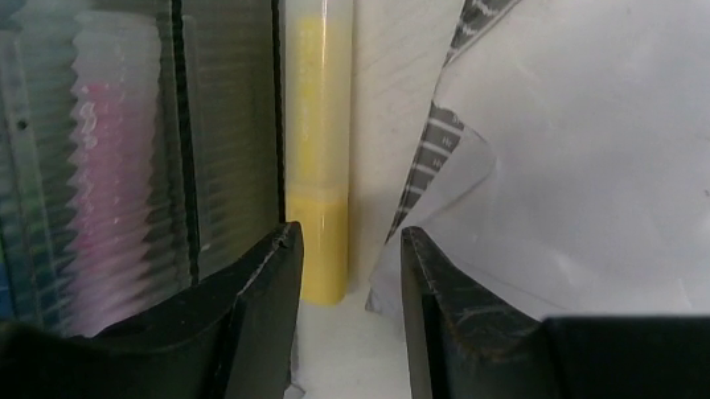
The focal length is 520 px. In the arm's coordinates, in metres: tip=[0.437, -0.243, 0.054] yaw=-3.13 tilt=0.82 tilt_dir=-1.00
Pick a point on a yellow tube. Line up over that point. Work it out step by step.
Yellow tube: at (319, 120)
Going straight down, the gripper lands at: (399, 209)
Error right in the picture ≈ -0.017 m
Error up in the picture ≈ 0.031 m
Picture right, in the arm's axes = (cos(yaw), sin(yaw)) = (cos(-3.13), sin(-3.13)) = (-1.000, -0.012)
Picture up, in the arm's axes = (-sin(yaw), cos(yaw)) = (0.012, -1.000)
Move = error right × picture right + error up × picture up = -0.017 × (-1.000, -0.012) + 0.031 × (0.012, -1.000) = (0.017, -0.031) m
New position = tip + move = (0.437, -0.243) + (0.017, -0.031) = (0.454, -0.274) m
Distance to move = √(0.017² + (-0.031)²) = 0.035 m
Already lined up (within 0.02 m)? 0.035 ≥ 0.02, so no
